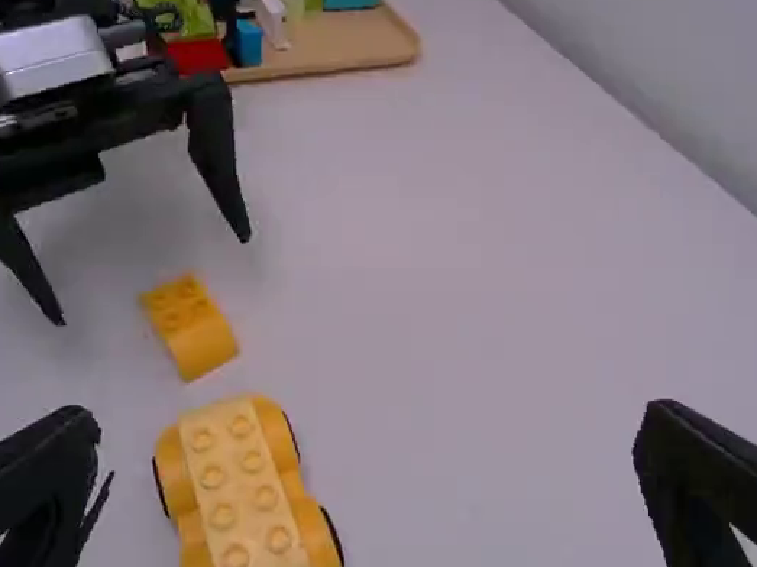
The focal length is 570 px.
In a copy of this image mirrored left-to-right, is the block located at (x=183, y=314) to the right or left of the dark wheel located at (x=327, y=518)?
Right

Nudge the block located at (x=183, y=314) a little leftward in the picture: are the dark wheel and the block located at (x=183, y=314) then further apart or closer together?
Further apart

If the picture loses rows of pixels from its top, does the block located at (x=183, y=314) outlast the dark wheel?
No

